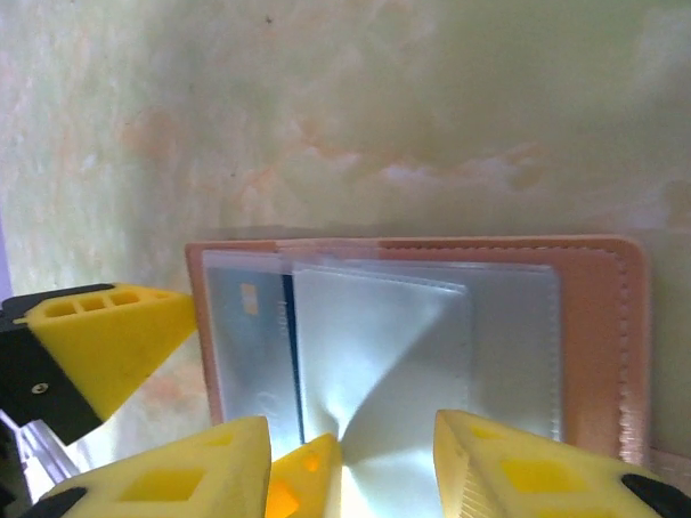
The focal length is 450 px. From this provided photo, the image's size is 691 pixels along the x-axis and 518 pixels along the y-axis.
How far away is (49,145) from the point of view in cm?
31.8

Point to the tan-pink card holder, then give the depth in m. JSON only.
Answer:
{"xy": [632, 328], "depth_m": 0.084}

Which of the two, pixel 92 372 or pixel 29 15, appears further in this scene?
pixel 29 15

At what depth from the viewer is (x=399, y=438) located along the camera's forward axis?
123 millimetres

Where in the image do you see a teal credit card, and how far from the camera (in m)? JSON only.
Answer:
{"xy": [249, 350], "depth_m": 0.165}

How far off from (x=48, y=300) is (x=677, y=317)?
0.650ft

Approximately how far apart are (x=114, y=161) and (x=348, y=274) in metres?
0.180

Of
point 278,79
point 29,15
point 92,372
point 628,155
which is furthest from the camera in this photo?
point 29,15

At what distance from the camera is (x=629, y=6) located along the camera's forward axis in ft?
0.253

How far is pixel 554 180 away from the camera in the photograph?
3.54 inches

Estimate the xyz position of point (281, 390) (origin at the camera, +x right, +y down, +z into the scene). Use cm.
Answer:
(-2.3, 4.6, 15.5)

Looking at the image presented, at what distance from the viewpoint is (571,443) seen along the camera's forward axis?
94 mm

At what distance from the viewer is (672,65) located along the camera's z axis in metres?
0.075

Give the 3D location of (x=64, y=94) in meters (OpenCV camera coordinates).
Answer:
(-0.181, -0.106, 0.281)

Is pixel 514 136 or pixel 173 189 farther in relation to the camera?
pixel 173 189

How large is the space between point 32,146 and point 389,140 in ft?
1.163

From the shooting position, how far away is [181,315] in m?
0.190

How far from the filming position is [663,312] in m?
0.080

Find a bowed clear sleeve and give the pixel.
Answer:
(375, 350)

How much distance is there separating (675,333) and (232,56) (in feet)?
0.499
